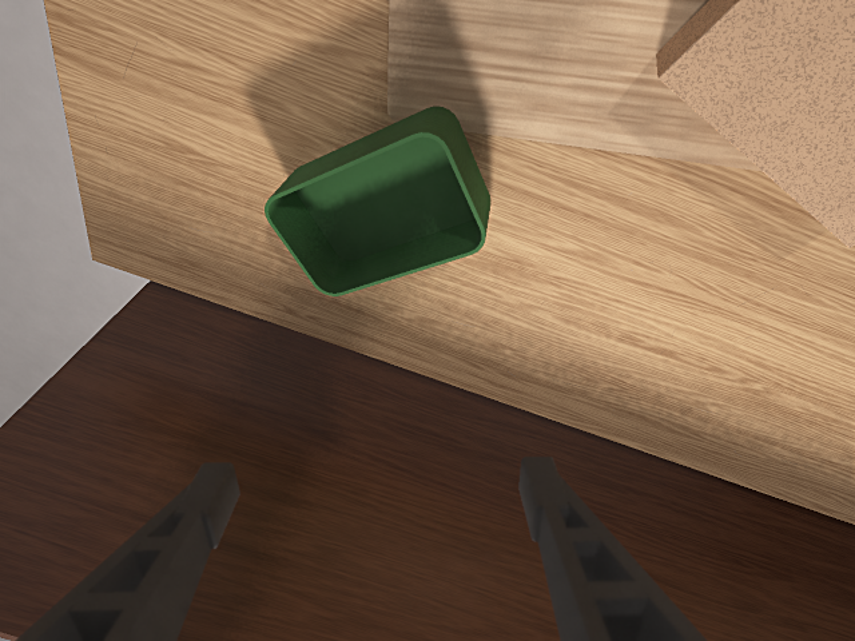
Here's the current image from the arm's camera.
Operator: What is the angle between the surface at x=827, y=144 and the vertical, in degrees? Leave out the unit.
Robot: 80
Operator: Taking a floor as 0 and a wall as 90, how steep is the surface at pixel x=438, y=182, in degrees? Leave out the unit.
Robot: 0
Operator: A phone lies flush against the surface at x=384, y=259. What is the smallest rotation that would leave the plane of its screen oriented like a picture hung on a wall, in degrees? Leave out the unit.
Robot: 0
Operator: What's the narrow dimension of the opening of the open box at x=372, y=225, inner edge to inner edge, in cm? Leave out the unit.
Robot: 8.6
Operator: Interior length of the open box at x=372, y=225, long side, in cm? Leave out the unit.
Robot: 13.9
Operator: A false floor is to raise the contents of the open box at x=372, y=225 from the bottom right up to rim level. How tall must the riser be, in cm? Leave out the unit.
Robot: 4.8
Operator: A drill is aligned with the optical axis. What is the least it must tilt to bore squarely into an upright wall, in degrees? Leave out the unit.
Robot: 49
